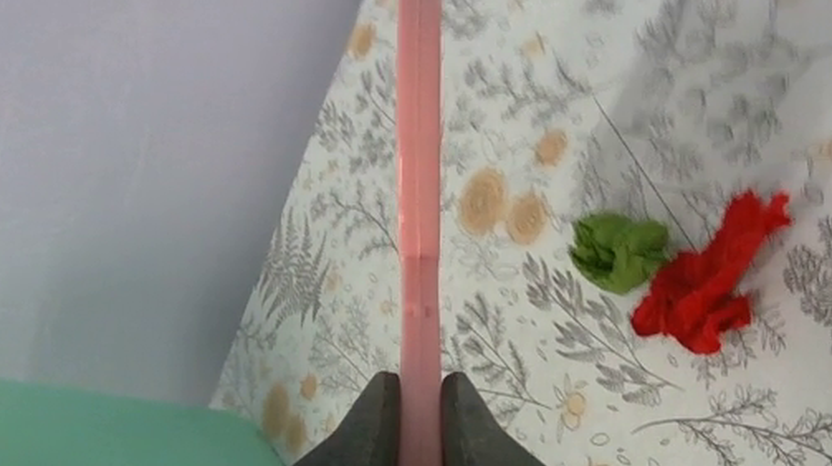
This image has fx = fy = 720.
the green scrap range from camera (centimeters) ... 30
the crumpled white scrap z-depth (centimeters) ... crumpled white scrap not found
